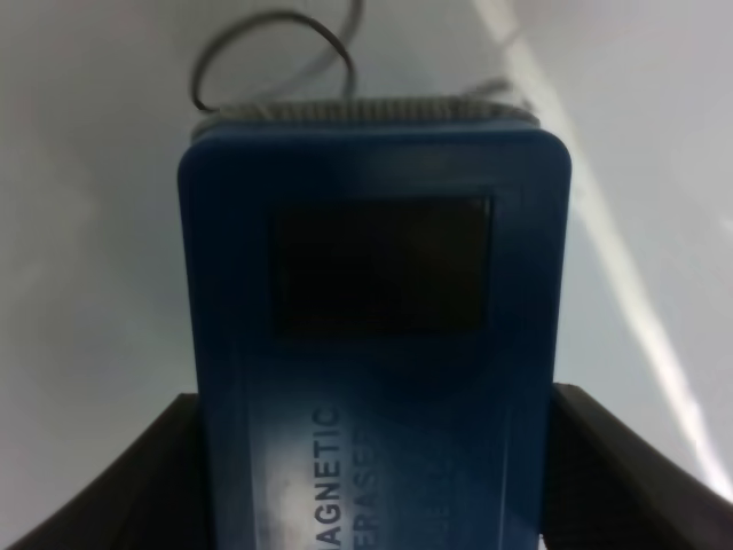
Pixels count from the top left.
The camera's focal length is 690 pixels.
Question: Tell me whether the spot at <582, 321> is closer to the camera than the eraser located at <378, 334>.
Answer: no

